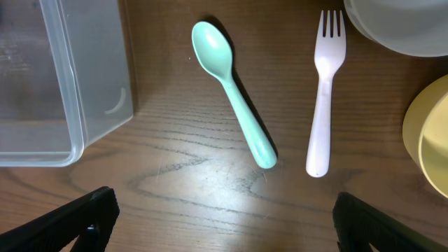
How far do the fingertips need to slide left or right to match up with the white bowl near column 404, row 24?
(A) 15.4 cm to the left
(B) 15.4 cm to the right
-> (B)
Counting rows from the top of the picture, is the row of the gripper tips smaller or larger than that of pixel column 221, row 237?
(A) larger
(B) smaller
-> (B)
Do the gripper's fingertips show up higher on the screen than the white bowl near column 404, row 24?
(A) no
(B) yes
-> (A)
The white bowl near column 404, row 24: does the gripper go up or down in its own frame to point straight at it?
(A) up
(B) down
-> (A)
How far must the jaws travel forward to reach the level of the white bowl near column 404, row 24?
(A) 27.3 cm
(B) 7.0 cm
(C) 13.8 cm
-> (C)
